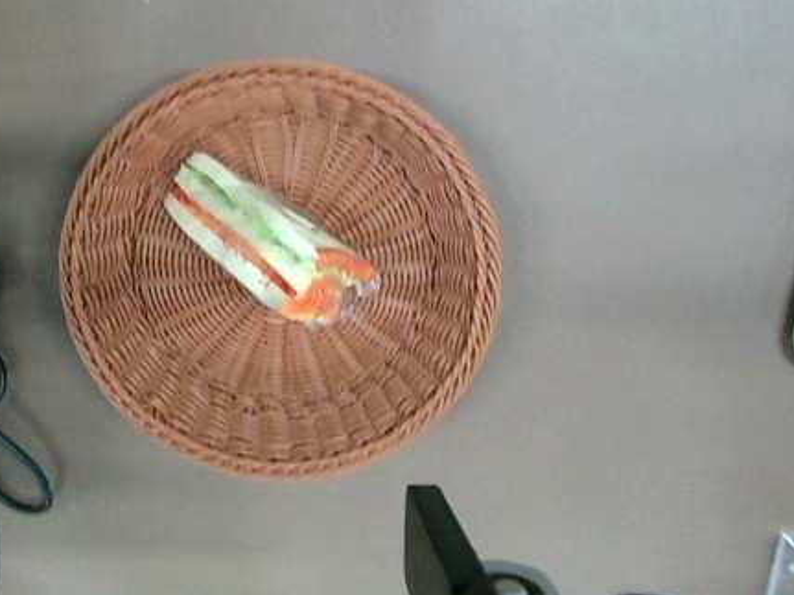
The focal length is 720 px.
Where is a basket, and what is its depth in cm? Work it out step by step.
Pixel: (115, 312)
Edges: (59, 268), (500, 268)
Span in pixels = 500 - 59 = 441 px
Physical span ≈ 29.3 cm
Depth = focal length × physical span / span in pixels = 720 × 29.3 / 441 = 47.8 cm
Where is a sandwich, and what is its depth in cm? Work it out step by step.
Pixel: (268, 242)
Edges: (239, 281), (290, 209)
Span in pixels = √((290 - 239)² + (281 - 209)²) = 88 px
Physical span ≈ 5.3 cm
Depth = focal length × physical span / span in pixels = 720 × 5.3 / 88 = 43.4 cm
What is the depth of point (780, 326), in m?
0.53
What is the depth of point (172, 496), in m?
0.57
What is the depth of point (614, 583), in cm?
58.5
